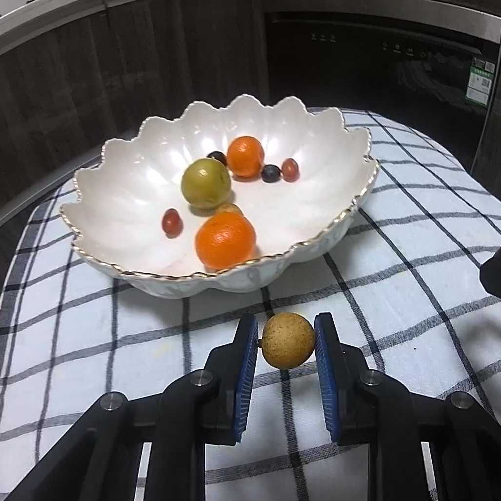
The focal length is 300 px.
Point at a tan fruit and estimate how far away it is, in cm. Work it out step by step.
Location: (287, 335)
Opposite edges: (288, 312), (288, 369)
Apparent size = 369 - 312 = 57 px
Actual size: about 2.3 cm
Distance = focal length * actual size / apparent size = 300 * 2.3 / 57 = 12.1 cm
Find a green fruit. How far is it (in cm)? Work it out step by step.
Location: (206, 185)
Opposite edges: (206, 158), (206, 209)
Apparent size = 209 - 158 = 51 px
Actual size: about 4.7 cm
Distance = focal length * actual size / apparent size = 300 * 4.7 / 51 = 27.6 cm
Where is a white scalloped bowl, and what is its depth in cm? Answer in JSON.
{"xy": [124, 196], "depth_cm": 28.3}
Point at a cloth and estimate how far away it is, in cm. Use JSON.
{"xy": [75, 335], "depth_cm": 19.2}
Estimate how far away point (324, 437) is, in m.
0.145
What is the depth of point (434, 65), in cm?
43.8
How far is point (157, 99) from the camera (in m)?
0.624
